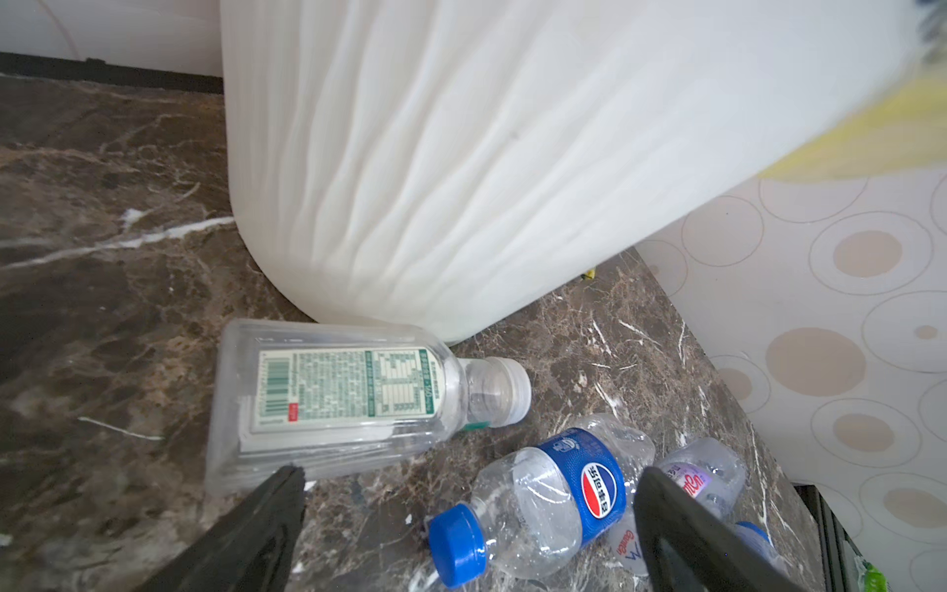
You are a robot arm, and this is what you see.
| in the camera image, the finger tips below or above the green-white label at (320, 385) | below |
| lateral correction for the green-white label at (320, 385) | left |
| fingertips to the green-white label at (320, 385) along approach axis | 4.1cm |
